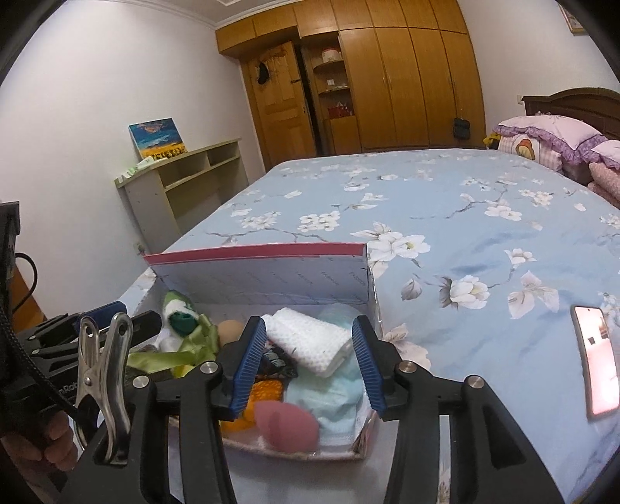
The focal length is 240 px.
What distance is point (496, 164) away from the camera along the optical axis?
2.306ft

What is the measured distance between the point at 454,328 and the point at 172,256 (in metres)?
0.322

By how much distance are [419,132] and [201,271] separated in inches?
110.67

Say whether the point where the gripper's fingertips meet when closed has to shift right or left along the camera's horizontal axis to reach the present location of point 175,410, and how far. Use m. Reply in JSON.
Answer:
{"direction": "left", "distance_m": 0.048}

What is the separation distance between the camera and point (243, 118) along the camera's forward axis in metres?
2.696

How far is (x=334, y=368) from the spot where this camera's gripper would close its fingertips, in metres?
0.062

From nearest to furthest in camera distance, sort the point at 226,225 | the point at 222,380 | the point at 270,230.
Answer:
the point at 222,380
the point at 270,230
the point at 226,225

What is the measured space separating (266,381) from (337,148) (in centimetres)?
296.9

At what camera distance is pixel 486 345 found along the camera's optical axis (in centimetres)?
17.0

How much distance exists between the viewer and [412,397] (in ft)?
0.202

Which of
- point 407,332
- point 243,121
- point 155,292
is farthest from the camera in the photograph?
point 243,121

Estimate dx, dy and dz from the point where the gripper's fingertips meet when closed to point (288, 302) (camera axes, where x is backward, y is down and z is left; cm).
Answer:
(-14.6, 1.2, 2.6)

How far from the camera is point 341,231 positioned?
1.375ft

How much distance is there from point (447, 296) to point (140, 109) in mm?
2077

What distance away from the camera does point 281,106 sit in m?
2.708

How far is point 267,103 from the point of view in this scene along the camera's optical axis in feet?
9.067

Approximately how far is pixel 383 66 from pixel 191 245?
2.731 metres

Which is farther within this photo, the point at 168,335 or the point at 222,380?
the point at 168,335

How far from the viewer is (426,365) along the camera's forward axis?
177 millimetres

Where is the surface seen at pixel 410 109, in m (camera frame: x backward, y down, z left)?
(-2.107, -1.686, -1.123)

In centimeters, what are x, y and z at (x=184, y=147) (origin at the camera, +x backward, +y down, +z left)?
(-162.6, -94.4, 105.3)

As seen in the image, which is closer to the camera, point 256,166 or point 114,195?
point 114,195

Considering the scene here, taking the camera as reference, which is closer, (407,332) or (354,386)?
(354,386)

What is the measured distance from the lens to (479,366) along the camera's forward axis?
0.157m

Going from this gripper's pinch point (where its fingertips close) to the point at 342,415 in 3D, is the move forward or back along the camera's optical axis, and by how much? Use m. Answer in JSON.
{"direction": "forward", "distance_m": 0.022}

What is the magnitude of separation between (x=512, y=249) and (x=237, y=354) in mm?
412

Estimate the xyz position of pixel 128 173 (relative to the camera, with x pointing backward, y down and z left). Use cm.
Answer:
(-110.4, -55.3, 114.9)
